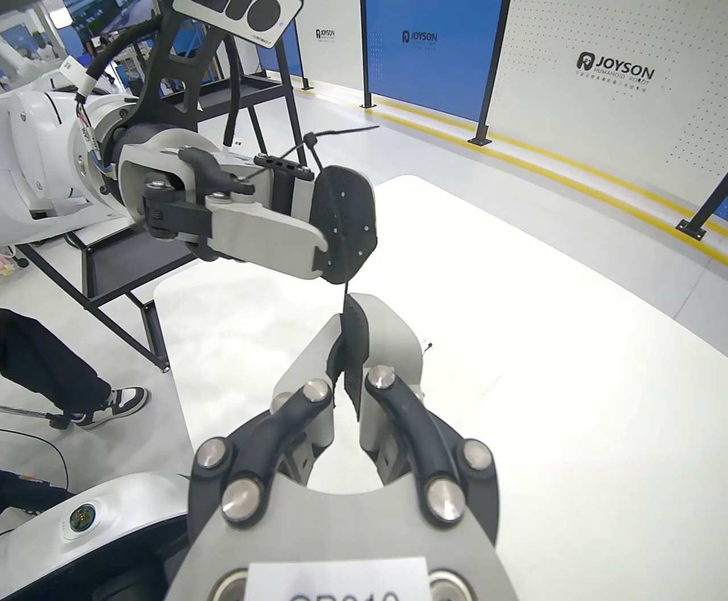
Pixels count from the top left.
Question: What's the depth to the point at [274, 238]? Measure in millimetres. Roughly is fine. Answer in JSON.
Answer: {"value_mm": 116}

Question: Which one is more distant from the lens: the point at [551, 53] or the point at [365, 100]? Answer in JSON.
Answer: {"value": "point at [365, 100]"}

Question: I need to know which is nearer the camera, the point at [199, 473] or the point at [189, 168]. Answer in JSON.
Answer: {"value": "point at [199, 473]"}

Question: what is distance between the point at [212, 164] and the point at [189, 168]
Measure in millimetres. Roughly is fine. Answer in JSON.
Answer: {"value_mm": 10}

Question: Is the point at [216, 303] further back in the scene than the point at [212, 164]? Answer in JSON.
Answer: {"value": true}

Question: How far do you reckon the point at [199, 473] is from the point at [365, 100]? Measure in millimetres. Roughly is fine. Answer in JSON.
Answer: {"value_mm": 2188}

